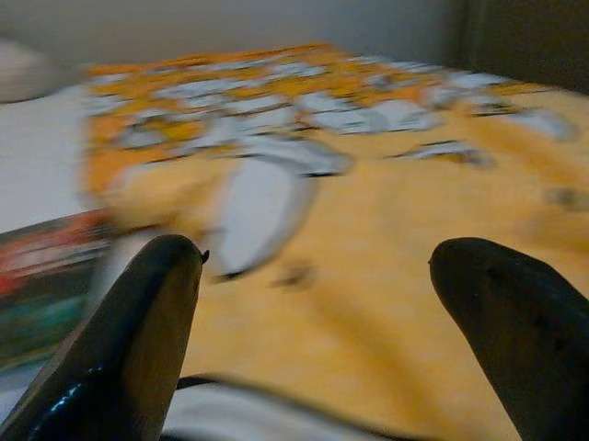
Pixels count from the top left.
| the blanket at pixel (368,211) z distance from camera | 0.277 meters |
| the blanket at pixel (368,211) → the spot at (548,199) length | 0.133 meters |
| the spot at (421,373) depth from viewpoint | 0.207 meters |
